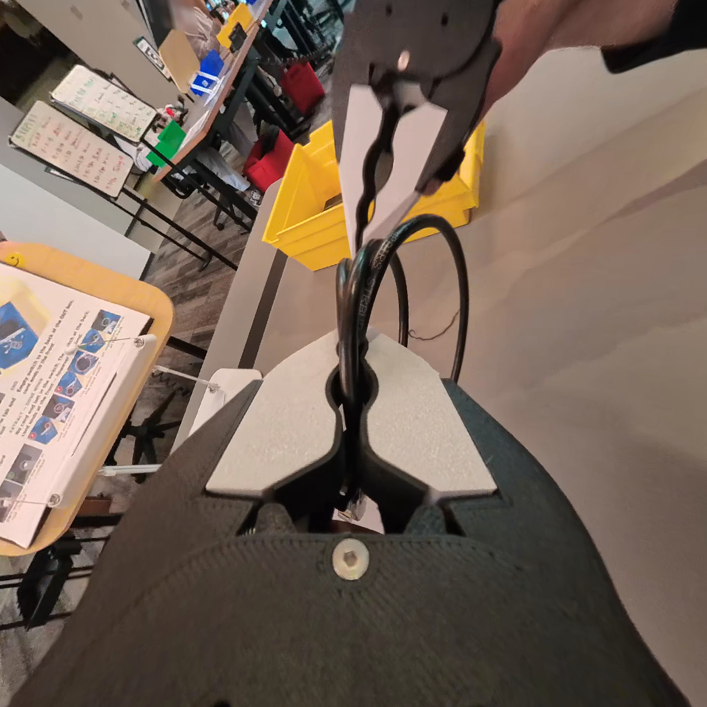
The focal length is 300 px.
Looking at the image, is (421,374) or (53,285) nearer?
(421,374)

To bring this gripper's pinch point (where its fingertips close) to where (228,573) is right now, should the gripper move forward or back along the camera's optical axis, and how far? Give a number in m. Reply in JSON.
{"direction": "back", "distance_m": 0.095}

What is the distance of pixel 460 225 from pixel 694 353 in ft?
0.820

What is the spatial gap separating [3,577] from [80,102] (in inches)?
80.75

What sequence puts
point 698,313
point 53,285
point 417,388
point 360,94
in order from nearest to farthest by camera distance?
point 417,388 < point 360,94 < point 698,313 < point 53,285

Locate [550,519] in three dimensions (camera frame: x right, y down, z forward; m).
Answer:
(0.039, 0.032, 0.058)

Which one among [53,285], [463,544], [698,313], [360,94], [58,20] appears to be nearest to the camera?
[463,544]

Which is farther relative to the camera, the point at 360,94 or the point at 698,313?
the point at 698,313

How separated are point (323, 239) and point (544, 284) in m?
0.286

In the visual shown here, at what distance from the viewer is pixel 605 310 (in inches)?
9.79

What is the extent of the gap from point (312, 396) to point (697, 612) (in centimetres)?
26.0

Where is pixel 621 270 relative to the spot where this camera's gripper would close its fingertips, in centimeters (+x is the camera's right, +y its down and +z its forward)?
(22.8, -6.0, 11.0)

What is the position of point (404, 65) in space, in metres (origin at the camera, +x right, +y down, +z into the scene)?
(0.027, -0.154, 0.158)

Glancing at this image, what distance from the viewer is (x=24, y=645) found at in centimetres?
211.6

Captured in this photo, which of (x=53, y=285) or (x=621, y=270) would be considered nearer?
(x=621, y=270)

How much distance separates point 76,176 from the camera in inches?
46.57

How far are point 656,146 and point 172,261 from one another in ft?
14.460

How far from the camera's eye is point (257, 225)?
2.421 feet

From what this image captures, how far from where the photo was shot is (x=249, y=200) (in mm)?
2845

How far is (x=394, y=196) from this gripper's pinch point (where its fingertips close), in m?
0.103

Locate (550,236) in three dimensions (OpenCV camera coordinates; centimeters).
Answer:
(19.9, -11.8, 29.9)

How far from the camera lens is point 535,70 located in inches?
15.67

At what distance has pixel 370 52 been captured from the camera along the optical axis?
163mm

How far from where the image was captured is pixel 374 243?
10.6 cm

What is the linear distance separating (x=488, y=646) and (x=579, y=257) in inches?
13.02

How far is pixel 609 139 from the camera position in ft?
0.989

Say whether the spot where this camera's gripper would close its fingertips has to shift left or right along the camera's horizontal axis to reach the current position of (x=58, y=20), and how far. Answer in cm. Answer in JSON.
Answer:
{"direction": "left", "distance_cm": 485.7}
